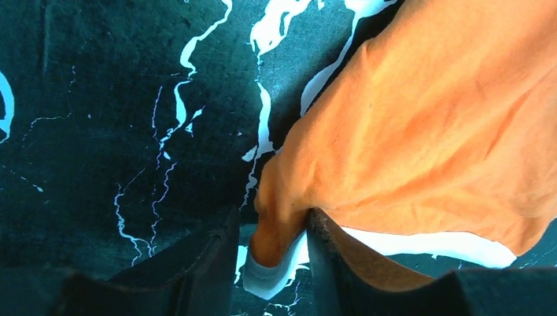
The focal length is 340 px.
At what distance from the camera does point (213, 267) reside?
9.2 cm

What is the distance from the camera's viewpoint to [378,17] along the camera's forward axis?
0.409 feet

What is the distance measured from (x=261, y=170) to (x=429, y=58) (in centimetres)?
7.8

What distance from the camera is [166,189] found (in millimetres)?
134

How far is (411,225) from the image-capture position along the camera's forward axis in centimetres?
17.1

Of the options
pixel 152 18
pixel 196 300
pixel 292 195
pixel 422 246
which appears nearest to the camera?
pixel 196 300

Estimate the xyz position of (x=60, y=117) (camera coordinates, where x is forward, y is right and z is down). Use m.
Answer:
(0.110, -0.071, -0.013)

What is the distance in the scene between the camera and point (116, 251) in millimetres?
142

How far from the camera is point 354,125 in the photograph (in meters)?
0.129

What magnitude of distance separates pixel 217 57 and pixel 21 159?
74mm

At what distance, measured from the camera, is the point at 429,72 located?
0.434 feet

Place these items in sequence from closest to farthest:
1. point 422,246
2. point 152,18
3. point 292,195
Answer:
point 152,18 → point 292,195 → point 422,246

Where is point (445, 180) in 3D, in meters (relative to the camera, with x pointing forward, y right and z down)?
(0.158, 0.078, 0.011)

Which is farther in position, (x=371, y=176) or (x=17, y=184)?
(x=371, y=176)

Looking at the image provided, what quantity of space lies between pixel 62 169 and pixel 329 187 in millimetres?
98

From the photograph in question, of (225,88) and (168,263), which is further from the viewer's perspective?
(225,88)

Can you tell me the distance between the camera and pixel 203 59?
0.373 ft

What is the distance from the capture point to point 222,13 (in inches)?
4.27

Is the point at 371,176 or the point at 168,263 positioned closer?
the point at 168,263

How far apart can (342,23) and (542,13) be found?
0.082 meters

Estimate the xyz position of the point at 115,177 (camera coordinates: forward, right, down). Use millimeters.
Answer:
(125, -61, 7)

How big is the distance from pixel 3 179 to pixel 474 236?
0.751 ft

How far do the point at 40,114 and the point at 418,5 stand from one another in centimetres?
13.1
